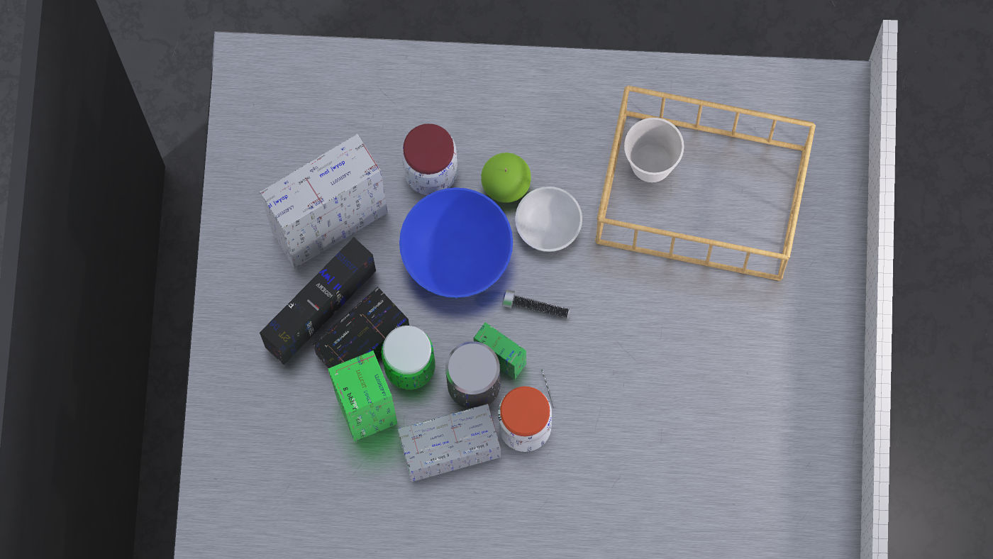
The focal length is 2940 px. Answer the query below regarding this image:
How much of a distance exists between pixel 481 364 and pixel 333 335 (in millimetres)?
215

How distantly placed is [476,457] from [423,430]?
0.273 ft

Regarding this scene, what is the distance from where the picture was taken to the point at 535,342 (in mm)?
4119

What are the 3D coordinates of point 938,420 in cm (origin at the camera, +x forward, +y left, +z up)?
(484.6, -72.9, -23.2)

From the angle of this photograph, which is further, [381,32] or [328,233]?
[381,32]

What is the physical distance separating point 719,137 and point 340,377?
0.680 metres

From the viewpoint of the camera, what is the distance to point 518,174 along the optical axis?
4116 mm

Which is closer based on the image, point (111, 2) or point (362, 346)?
point (362, 346)

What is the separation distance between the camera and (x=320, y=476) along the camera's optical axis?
407.5 centimetres

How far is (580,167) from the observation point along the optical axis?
418.2 cm

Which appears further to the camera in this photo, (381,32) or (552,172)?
(381,32)

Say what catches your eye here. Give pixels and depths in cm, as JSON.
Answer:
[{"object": "can", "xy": [473, 374], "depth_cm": 399.6}]

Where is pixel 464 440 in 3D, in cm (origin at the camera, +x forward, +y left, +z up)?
(401.0, 4.4, -22.0)

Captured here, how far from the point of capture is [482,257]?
414.5 cm

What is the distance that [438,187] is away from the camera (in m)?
4.136

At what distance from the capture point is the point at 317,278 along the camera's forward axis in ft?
13.283

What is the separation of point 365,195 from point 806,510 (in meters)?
0.747

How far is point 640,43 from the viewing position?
16.446 ft
